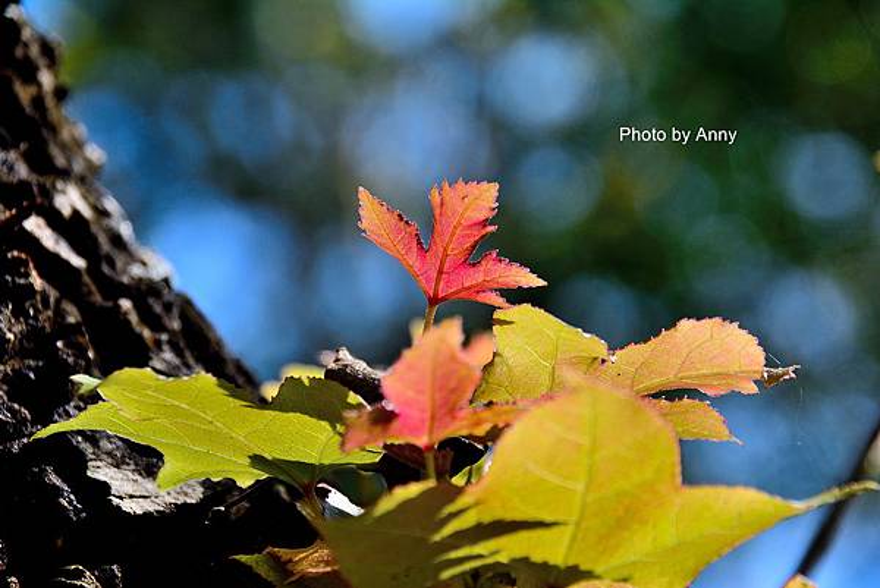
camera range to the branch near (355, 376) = 408 millimetres
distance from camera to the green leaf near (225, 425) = 351 millimetres
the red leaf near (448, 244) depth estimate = 366 millimetres
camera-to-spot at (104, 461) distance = 427 millimetres
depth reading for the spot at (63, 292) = 482 millimetres
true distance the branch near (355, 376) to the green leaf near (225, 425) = 64 millimetres
